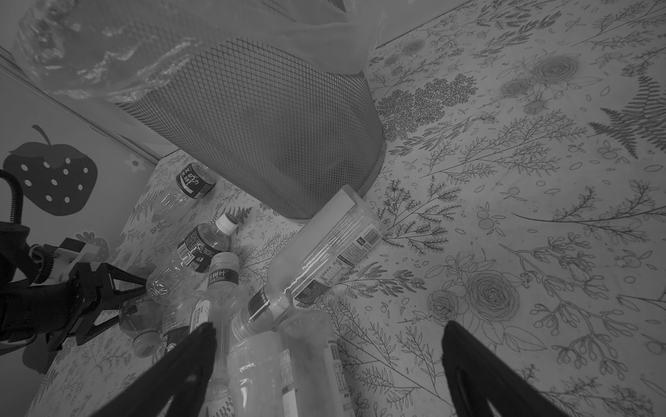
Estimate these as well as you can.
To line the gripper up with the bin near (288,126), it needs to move 34 millimetres to the left.
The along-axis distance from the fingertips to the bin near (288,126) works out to 153 millimetres.
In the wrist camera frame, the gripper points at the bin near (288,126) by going up.
